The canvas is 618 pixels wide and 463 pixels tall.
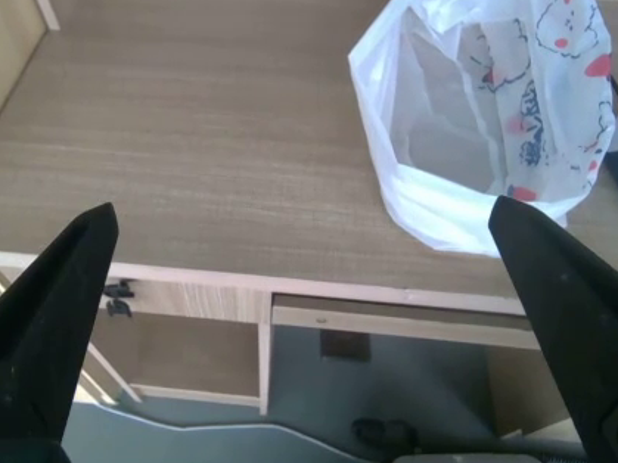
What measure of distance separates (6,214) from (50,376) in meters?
0.410

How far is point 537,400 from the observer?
0.892 meters

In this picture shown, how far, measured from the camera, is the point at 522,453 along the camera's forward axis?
3.431 ft

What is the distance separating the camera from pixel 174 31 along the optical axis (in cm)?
59.0

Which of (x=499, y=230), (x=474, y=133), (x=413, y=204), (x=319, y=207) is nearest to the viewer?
(x=499, y=230)

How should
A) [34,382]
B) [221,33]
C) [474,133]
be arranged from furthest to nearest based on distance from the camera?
[221,33] → [474,133] → [34,382]

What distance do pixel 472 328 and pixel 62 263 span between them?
49.2 cm

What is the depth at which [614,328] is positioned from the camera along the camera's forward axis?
3.53 inches

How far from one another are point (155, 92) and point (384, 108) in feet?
0.819

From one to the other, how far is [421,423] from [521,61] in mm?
771

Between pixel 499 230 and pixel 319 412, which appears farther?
pixel 319 412

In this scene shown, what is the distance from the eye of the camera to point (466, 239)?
0.417m

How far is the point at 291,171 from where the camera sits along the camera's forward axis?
48.3 centimetres

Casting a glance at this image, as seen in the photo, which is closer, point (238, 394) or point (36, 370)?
point (36, 370)

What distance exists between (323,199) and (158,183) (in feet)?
0.518

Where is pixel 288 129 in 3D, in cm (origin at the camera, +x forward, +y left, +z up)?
(51.5, 2.3, 10.7)

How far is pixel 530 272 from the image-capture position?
11.5 cm

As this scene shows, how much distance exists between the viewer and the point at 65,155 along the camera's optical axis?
466 millimetres

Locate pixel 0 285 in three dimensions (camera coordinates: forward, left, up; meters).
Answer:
(0.507, 0.341, -0.060)

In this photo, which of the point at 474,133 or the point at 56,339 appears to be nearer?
the point at 56,339

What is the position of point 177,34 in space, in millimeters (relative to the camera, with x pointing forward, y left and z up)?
(588, 161, 241)

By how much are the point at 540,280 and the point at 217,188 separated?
1.249 ft

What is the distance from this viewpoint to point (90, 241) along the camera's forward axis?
0.350 ft
